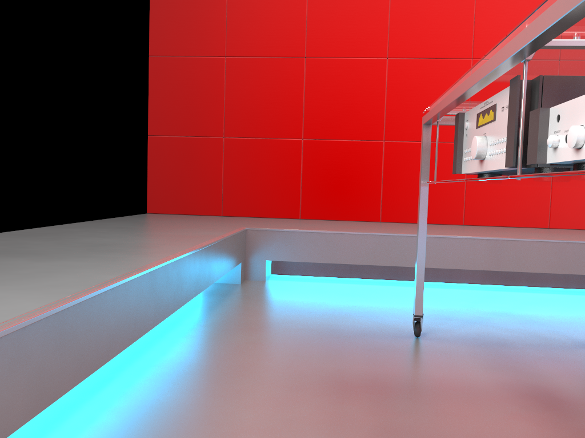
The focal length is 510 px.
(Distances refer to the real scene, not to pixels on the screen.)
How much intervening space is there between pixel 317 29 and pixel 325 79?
1.01 feet

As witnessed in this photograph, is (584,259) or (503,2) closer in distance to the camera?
(584,259)

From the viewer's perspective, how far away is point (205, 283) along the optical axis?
169 cm

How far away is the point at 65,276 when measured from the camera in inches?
42.0

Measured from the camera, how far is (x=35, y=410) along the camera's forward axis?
75cm

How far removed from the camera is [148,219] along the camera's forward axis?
108 inches

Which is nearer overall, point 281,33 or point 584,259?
point 584,259

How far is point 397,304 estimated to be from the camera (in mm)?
2014

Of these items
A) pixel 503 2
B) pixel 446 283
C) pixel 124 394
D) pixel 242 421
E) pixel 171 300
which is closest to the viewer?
pixel 242 421

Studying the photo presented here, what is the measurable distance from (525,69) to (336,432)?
2.29 ft

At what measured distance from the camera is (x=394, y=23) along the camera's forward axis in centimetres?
305

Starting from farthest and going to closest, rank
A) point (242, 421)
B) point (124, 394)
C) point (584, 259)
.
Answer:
point (584, 259), point (124, 394), point (242, 421)

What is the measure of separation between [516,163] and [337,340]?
854 millimetres

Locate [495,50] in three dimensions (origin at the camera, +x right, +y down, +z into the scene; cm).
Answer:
(33, -27, 82)

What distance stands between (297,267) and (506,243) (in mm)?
999

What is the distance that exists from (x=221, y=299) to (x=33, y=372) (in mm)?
1268

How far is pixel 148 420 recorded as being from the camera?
0.97 m

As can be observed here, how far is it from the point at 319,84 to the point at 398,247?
1278mm

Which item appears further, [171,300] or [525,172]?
[171,300]

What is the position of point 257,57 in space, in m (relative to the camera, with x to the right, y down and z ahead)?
(-0.21, -1.00, 3.14)

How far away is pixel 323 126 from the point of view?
3.13m

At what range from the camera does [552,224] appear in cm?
304

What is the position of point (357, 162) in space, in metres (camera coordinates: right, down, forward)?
(0.40, -0.35, 3.13)
